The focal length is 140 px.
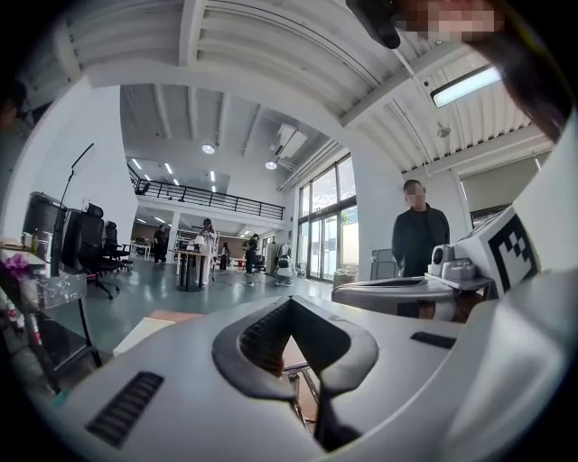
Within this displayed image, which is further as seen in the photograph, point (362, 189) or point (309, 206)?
point (309, 206)

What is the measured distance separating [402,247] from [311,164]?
5382mm

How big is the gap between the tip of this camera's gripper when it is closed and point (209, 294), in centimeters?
285.9

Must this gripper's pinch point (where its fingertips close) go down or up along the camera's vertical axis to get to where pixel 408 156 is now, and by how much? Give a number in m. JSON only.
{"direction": "up", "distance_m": 1.422}

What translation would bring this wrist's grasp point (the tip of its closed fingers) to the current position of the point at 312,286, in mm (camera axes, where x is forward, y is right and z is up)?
(3898, 687, -1692)

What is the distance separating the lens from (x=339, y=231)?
444.8 cm

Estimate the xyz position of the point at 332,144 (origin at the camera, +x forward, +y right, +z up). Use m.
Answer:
(4.352, 1.570, 3.115)

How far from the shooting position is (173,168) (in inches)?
211.37

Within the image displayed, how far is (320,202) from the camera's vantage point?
18.317 ft

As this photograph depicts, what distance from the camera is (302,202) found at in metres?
6.856

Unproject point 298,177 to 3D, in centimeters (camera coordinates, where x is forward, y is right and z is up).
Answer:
(655.5, 44.7, 266.6)

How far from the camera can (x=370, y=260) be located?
9.556 ft

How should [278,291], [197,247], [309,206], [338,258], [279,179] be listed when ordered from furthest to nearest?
[279,179] > [309,206] > [338,258] > [278,291] > [197,247]

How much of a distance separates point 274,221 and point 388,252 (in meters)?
5.655

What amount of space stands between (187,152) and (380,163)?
7.984 m

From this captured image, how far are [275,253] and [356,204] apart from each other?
4.378 metres

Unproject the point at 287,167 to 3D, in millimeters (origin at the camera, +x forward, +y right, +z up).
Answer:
(6527, -97, 3197)

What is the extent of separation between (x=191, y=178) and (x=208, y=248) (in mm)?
5821

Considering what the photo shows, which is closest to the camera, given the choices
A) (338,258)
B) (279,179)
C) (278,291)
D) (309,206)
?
(278,291)

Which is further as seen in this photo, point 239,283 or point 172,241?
point 172,241

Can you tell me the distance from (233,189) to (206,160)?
2097 mm

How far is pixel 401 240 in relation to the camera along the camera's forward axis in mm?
1057

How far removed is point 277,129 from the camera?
497.4 centimetres

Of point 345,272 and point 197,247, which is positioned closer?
point 197,247

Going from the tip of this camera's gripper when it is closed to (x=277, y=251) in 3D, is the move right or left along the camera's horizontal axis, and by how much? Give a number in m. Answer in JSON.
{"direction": "left", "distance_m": 0.562}

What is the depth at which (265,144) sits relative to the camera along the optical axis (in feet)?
19.341

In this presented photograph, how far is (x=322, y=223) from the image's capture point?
5251 millimetres
